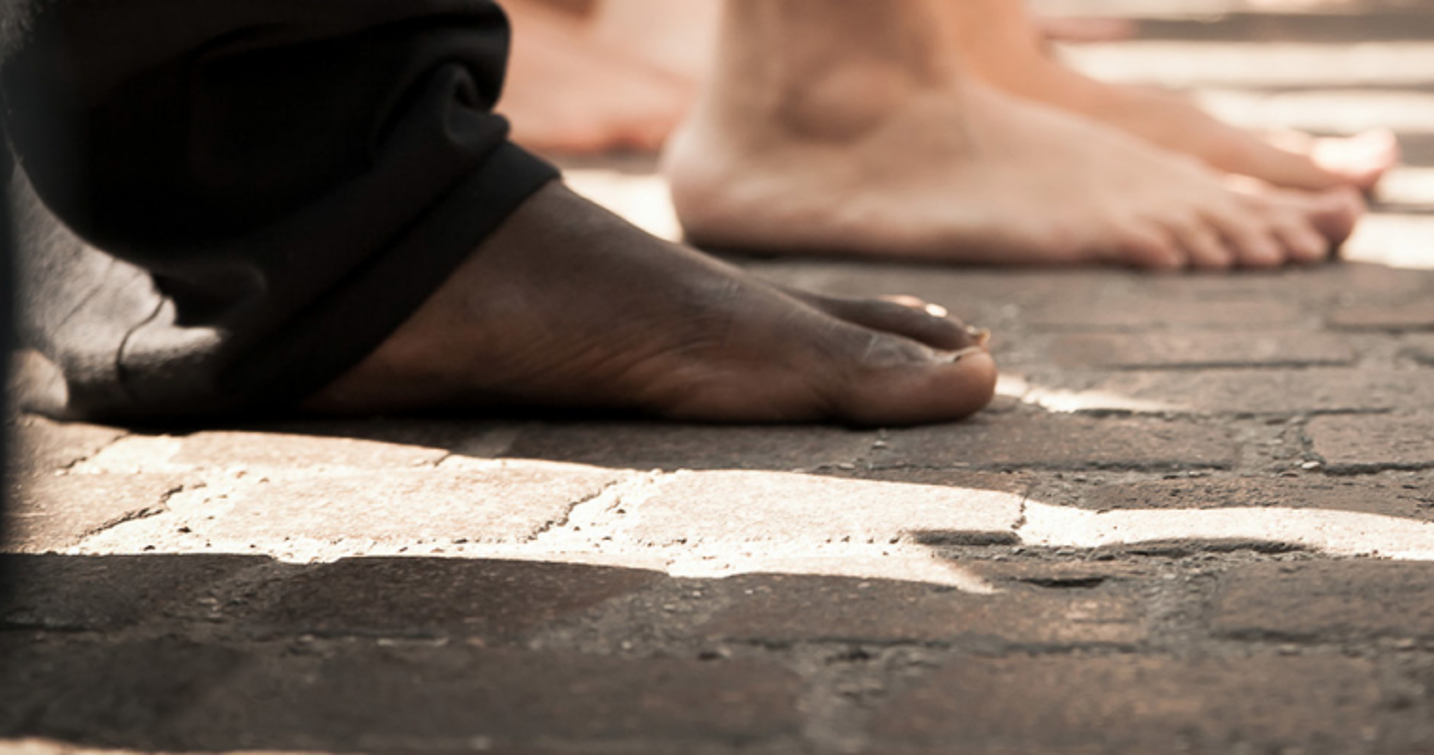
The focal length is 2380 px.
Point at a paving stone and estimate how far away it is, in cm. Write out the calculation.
Pixel: (919, 614)
Endpoints: (697, 629), (1142, 621)
Apparent size = sqrt((1142 - 697)^2 + (629 - 621)^2) = 445 px
Real size ≈ 12.6 cm
Depth = focal length * real size / apparent size = 2380 * 12.6 / 445 = 67.4 cm
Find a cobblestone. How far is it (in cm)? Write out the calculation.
Pixel: (1138, 704)
Endpoints: (878, 716), (1376, 701)
Apparent size = sqrt((1376 - 878)^2 + (716 - 701)^2) = 498 px
Real size ≈ 12.9 cm
Depth = focal length * real size / apparent size = 2380 * 12.9 / 498 = 61.7 cm
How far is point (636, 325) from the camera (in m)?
0.871
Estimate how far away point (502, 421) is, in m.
0.896
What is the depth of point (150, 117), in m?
0.834
